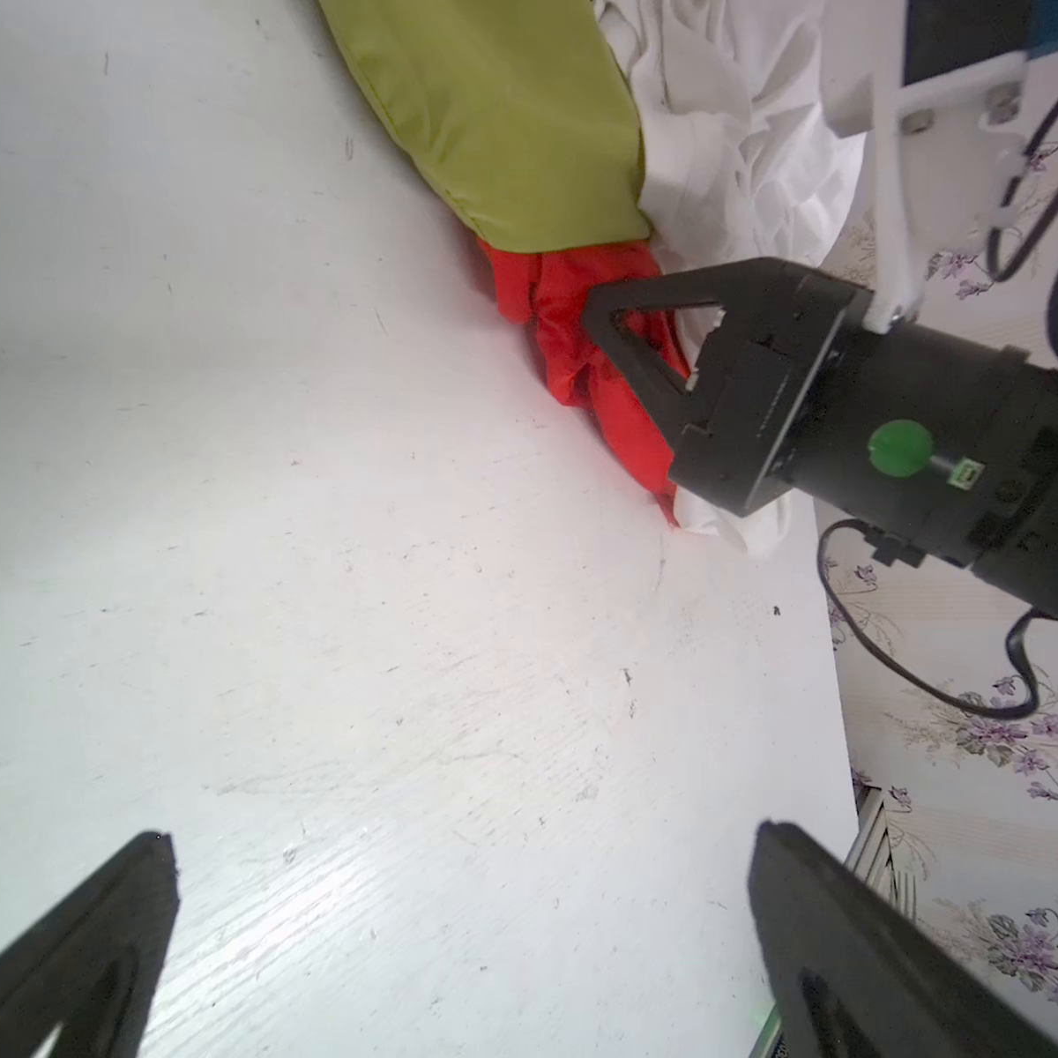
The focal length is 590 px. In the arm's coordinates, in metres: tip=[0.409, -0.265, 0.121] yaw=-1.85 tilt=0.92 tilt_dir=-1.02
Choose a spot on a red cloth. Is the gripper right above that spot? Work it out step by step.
Red cloth: at (542, 284)
Spot straight below the gripper: (211, 753)
Offset right in the image: about 0.108 m
Offset up in the image: about 0.164 m
Image right, in the arm's axes = (cos(yaw), sin(yaw)) = (cos(-1.85), sin(-1.85)) = (-0.276, -0.961)
Image up, in the arm's axes = (-sin(yaw), cos(yaw)) = (0.961, -0.276)
Move = offset right * image right + offset up * image up = 0.108 * (-0.276, -0.961) + 0.164 * (0.961, -0.276) = (0.128, -0.149) m
Goal = tip + move = (0.409, -0.265) + (0.128, -0.149) = (0.537, -0.414) m
Length of the move = sqrt(0.128^2 + (-0.149)^2) = 0.196 m
Lined up (within 0.02 m)? 0.196 >= 0.02, so no
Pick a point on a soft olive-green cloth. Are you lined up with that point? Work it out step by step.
Soft olive-green cloth: at (495, 90)
Spot straight below the gripper: (211, 753)
Offset right in the image: about 0.059 m
Offset up in the image: about 0.203 m
Image right, in the arm's axes = (cos(yaw), sin(yaw)) = (cos(-1.85), sin(-1.85)) = (-0.276, -0.961)
Image up, in the arm's axes = (-sin(yaw), cos(yaw)) = (0.961, -0.276)
Move = offset right * image right + offset up * image up = 0.059 * (-0.276, -0.961) + 0.203 * (0.961, -0.276) = (0.179, -0.113) m
Goal = tip + move = (0.409, -0.265) + (0.179, -0.113) = (0.588, -0.378) m
Length of the move = sqrt(0.179^2 + (-0.113)^2) = 0.212 m
Lined up (within 0.02 m)? 0.212 >= 0.02, so no
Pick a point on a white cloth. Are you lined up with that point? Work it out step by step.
White cloth: at (748, 130)
Spot straight below the gripper: (211, 753)
Offset right in the image: about 0.169 m
Offset up in the image: about 0.226 m
Image right, in the arm's axes = (cos(yaw), sin(yaw)) = (cos(-1.85), sin(-1.85)) = (-0.276, -0.961)
Image up, in the arm's axes = (-sin(yaw), cos(yaw)) = (0.961, -0.276)
Move = offset right * image right + offset up * image up = 0.169 * (-0.276, -0.961) + 0.226 * (0.961, -0.276) = (0.171, -0.225) m
Goal = tip + move = (0.409, -0.265) + (0.171, -0.225) = (0.580, -0.490) m
Length of the move = sqrt(0.171^2 + (-0.225)^2) = 0.283 m
Lined up (within 0.02 m)? 0.283 >= 0.02, so no
